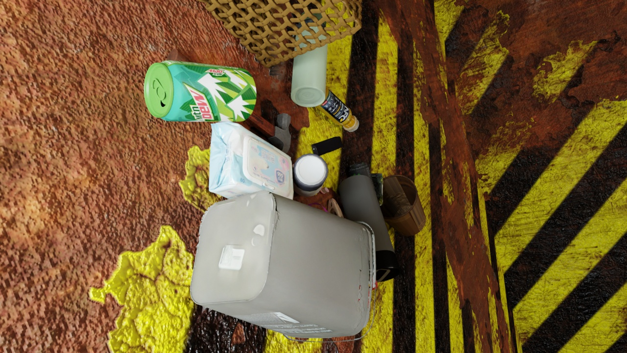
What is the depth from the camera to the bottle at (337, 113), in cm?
110.2
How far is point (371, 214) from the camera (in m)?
0.970
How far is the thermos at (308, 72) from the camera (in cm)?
101.7
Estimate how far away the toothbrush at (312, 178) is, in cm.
96.9
